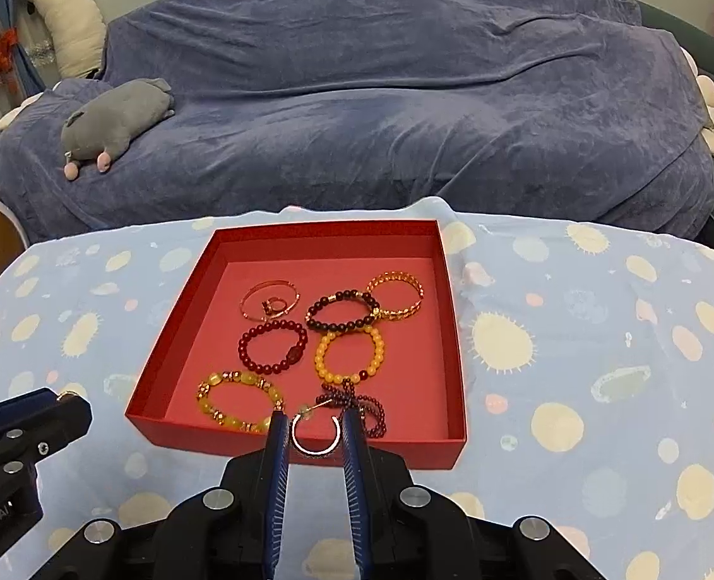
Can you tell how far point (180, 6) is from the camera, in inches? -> 42.6 in
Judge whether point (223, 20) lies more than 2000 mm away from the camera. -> No
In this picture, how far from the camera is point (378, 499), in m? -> 0.077 m
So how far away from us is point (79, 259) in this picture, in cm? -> 49.3 cm
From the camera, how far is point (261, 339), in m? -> 0.353 m
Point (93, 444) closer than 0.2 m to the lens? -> No
